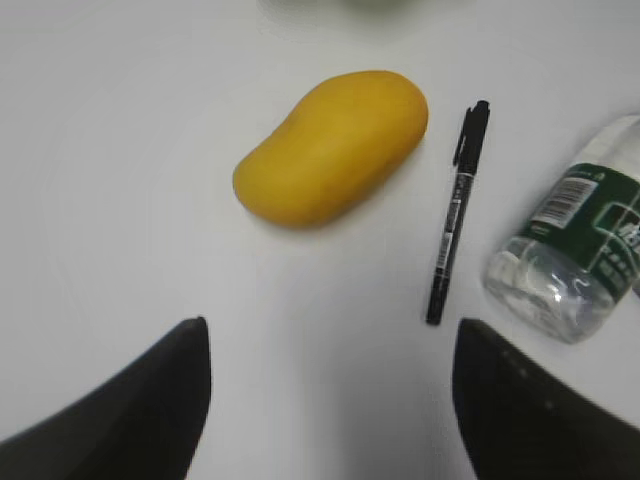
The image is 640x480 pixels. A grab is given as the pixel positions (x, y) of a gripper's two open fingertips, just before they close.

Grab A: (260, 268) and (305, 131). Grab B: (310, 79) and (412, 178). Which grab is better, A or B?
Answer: B

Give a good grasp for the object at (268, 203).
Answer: [[280, 105], [384, 205]]

